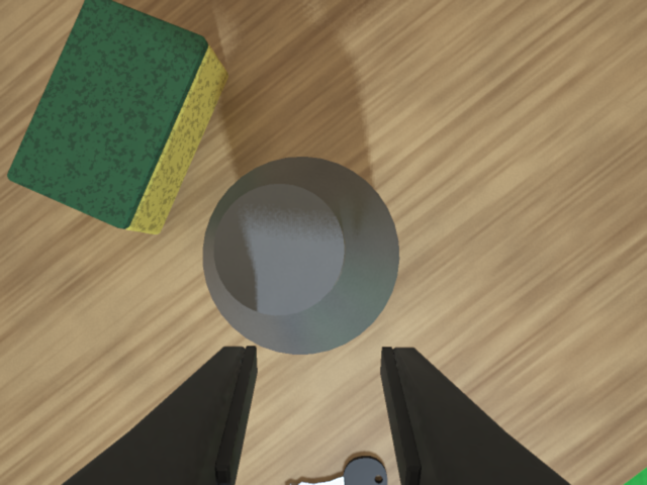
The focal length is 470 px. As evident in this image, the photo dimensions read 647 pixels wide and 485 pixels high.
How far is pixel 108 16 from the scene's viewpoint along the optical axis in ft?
0.69

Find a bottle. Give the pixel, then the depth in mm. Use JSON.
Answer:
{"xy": [300, 256], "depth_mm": 107}

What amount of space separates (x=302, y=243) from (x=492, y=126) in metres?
0.16

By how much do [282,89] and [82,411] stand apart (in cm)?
19.3

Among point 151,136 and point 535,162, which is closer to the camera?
point 151,136

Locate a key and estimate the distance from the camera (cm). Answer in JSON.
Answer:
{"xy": [357, 473], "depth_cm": 22.6}

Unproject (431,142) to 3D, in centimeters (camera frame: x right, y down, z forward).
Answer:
(5.3, -4.9, 23.6)

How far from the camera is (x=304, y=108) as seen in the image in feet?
0.79

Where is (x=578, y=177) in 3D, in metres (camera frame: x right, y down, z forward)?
(0.123, -0.032, 0.229)

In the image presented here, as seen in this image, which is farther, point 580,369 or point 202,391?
point 580,369

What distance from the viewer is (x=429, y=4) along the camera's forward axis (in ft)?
0.79

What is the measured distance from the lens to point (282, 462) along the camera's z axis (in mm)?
232

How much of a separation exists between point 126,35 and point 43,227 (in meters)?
0.11

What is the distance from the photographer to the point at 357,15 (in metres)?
0.24

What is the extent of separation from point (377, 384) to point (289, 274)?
0.467 feet

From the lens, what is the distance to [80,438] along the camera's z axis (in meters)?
0.24

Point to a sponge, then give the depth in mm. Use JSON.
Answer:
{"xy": [120, 116], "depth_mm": 206}

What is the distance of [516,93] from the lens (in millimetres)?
234

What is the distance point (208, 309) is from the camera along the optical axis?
239mm
